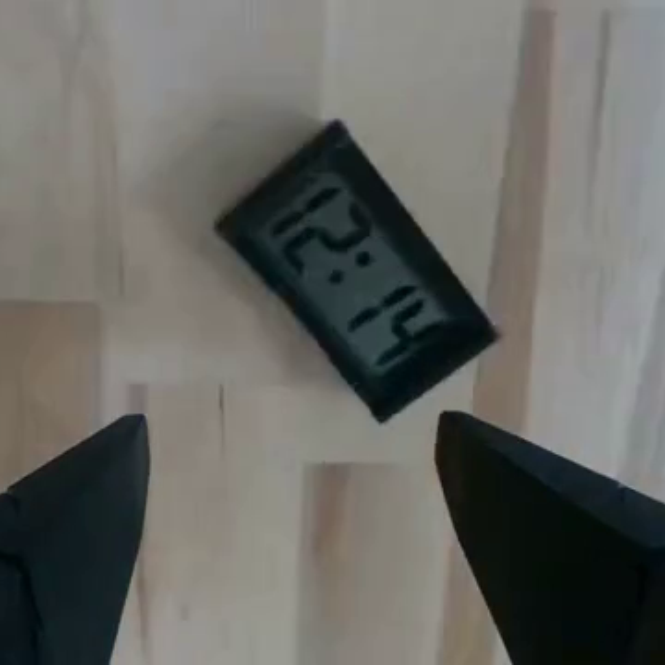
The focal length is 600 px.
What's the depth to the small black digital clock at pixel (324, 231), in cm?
About 13.0 centimeters.

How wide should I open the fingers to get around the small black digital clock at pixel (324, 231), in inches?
I'd say 1.3 inches.

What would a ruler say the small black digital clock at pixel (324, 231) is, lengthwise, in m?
I'd put the small black digital clock at pixel (324, 231) at 0.060 meters.

